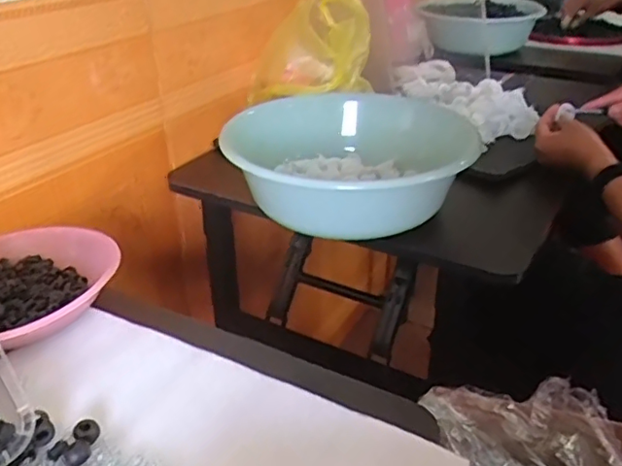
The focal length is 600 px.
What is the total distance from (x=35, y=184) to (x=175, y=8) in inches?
11.75

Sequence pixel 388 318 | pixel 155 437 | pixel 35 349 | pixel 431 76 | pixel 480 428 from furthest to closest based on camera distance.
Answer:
pixel 431 76
pixel 388 318
pixel 480 428
pixel 35 349
pixel 155 437

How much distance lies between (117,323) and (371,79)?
56.7cm

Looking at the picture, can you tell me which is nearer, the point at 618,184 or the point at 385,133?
the point at 618,184

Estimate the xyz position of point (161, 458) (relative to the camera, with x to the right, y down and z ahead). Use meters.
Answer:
(-0.101, 0.152, 0.402)

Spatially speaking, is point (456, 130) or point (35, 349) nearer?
point (35, 349)

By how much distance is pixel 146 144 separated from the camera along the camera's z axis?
79.5 centimetres

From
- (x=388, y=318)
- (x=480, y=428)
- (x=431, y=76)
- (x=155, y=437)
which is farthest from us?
(x=431, y=76)

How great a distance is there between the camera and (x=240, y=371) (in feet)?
1.520

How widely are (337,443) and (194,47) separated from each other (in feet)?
2.019

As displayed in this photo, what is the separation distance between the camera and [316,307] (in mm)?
1524

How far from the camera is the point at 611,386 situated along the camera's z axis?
63.4 centimetres

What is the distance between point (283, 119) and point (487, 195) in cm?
27.7

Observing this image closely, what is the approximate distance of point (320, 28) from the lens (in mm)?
899

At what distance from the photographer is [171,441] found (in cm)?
41.4

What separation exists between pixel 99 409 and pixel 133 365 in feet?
0.148

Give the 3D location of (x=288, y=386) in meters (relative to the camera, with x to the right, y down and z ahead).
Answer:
(-0.017, 0.115, 0.444)

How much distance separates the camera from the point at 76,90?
67.9 centimetres

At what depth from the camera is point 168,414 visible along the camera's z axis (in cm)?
43.4

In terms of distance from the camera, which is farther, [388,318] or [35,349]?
[388,318]

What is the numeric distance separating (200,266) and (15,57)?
1.400ft

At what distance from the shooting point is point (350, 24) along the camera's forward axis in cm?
81.6

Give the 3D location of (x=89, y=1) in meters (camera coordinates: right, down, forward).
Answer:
(-0.247, -0.259, 0.668)
